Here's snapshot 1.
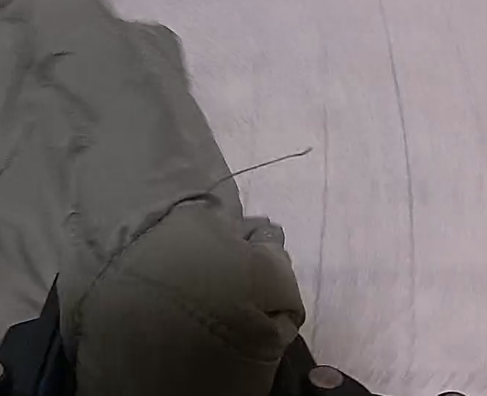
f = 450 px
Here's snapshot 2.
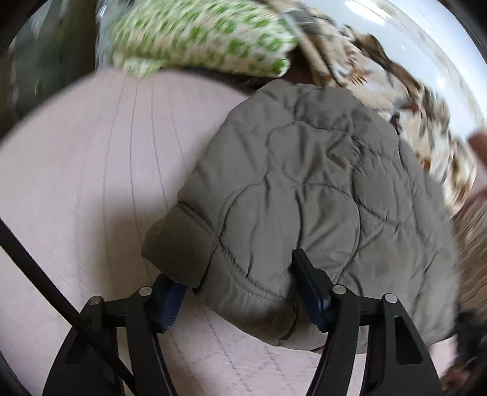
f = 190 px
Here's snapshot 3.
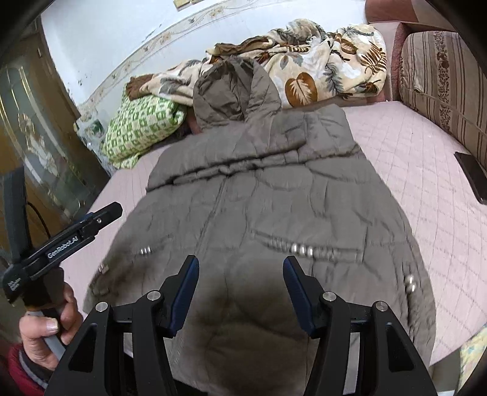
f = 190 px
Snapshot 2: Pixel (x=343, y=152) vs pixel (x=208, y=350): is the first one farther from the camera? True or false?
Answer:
True.
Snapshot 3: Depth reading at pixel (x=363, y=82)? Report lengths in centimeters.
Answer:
43.6 centimeters.
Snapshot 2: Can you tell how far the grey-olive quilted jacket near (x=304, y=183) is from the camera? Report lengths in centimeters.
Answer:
14.3 centimeters.
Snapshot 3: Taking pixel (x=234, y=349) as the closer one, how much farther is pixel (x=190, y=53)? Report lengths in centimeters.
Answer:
58.7 centimeters.
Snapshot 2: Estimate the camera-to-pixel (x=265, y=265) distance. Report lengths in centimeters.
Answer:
9.5 centimeters.
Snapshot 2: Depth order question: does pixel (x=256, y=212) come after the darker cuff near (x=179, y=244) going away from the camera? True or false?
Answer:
True.
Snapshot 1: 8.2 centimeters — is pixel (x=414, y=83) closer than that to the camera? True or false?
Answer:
False.
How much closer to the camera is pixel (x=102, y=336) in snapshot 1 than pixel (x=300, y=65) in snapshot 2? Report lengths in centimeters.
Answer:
27.6 centimeters.
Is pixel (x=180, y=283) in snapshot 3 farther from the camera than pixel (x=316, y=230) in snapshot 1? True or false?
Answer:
False.
